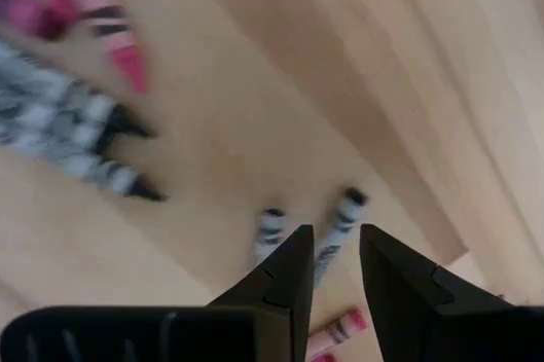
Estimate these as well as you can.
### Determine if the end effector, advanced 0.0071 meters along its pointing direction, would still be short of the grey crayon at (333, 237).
yep

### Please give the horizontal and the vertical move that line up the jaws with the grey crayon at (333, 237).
left: 0.001 meters / down: 0.011 meters

